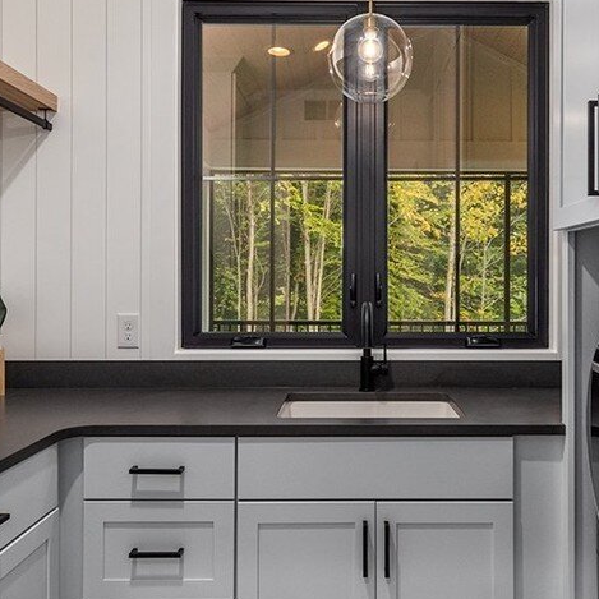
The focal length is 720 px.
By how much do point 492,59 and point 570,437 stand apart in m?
1.35

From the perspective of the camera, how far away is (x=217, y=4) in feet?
7.97

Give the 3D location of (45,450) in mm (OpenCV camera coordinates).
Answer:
(-613, 363, 1742)

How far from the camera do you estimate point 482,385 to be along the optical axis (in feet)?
7.79

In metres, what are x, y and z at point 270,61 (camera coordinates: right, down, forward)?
(-0.10, -0.81, 2.46)

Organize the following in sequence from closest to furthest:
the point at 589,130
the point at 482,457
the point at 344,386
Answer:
the point at 589,130 → the point at 482,457 → the point at 344,386

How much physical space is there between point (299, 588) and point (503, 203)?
1420mm

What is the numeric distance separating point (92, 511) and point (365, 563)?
27.8 inches

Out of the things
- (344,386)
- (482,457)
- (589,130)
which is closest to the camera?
(589,130)

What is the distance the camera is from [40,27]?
7.81ft

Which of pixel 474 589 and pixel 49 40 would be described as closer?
pixel 474 589

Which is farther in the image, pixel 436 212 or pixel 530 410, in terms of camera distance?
pixel 436 212

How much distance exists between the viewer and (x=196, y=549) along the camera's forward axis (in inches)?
72.1

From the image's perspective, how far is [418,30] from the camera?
246 cm

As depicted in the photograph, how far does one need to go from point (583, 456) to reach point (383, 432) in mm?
480

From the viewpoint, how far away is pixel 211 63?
2.47m

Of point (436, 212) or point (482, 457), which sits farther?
point (436, 212)

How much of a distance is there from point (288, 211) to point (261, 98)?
393mm

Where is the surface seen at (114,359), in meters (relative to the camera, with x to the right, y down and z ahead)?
(-0.61, 0.20, 2.38)

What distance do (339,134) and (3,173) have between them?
1.12m

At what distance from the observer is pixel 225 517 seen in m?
1.83

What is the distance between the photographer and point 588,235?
170cm

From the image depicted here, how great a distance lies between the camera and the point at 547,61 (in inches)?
96.1
